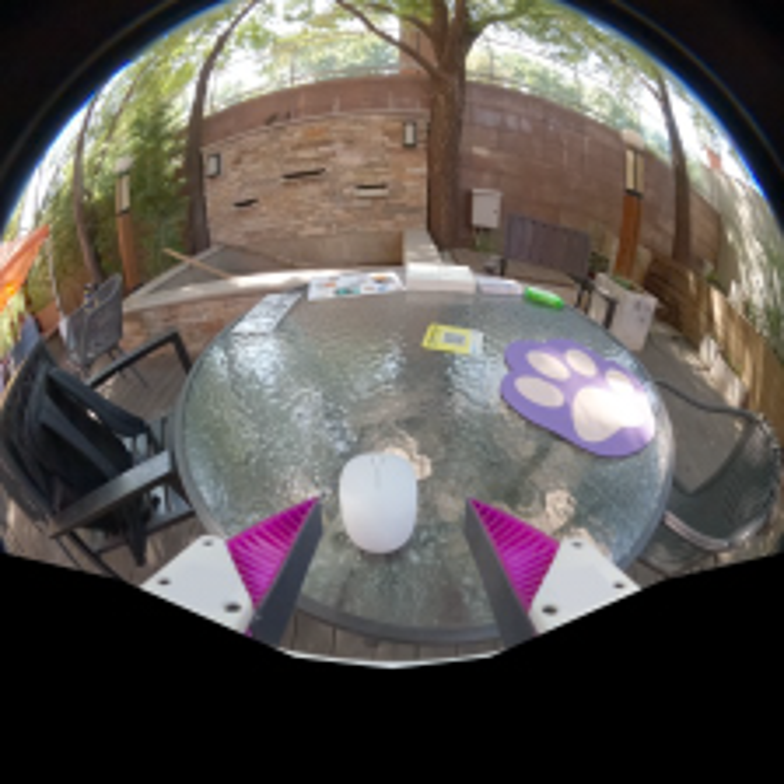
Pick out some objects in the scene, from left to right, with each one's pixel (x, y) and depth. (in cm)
white computer mouse: [379, 491], 23.0 cm
white box: [418, 274], 65.4 cm
yellow card: [439, 337], 48.0 cm
white box: [484, 201], 274.4 cm
green object: [537, 295], 62.0 cm
black patio chair: [540, 243], 134.3 cm
purple paw-shaped mat: [568, 390], 37.4 cm
white box: [635, 313], 176.1 cm

